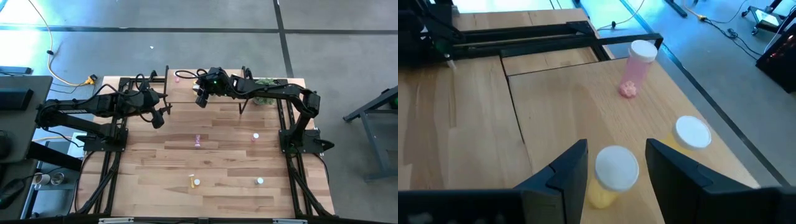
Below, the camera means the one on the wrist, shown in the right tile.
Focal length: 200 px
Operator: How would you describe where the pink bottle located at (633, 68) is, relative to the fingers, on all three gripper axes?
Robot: 23 millimetres right, 25 millimetres up and 111 millimetres forward.
